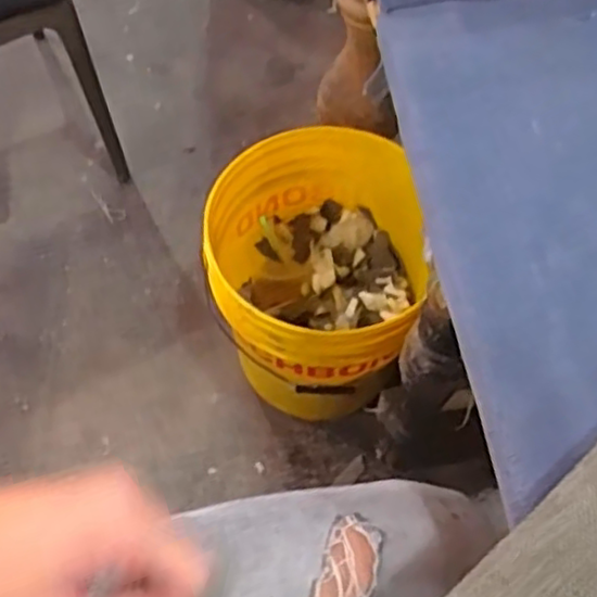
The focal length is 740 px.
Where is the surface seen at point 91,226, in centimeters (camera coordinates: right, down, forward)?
(-37.4, -13.1, 133.8)

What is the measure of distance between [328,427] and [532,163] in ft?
2.435

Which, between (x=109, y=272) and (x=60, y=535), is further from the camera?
(x=109, y=272)

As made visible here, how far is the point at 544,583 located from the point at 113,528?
0.188 metres

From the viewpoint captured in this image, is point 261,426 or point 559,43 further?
point 261,426

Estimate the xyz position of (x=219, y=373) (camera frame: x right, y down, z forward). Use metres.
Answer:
(-0.124, 0.119, 1.175)

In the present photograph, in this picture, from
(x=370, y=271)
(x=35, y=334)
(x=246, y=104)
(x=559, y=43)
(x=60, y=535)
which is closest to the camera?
(x=60, y=535)

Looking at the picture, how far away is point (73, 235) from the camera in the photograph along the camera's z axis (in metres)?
1.332

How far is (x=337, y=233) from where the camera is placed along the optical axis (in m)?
1.131

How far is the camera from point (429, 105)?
0.527m

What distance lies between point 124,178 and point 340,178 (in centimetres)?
46.3

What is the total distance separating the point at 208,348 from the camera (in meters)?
1.198

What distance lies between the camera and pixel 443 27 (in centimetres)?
56.5

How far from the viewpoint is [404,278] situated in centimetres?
112.4

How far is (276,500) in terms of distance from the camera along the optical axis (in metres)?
0.506

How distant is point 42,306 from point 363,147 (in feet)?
2.014

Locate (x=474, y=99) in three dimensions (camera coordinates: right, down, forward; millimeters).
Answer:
(128, -145, 528)

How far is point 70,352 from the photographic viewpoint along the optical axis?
1.238 metres

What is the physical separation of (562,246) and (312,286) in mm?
628

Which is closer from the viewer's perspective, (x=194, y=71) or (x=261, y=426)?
(x=261, y=426)

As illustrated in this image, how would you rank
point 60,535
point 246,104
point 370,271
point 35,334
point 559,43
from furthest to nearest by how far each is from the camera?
point 246,104
point 35,334
point 370,271
point 559,43
point 60,535

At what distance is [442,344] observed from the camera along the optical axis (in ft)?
2.395

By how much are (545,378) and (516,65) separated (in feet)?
0.827
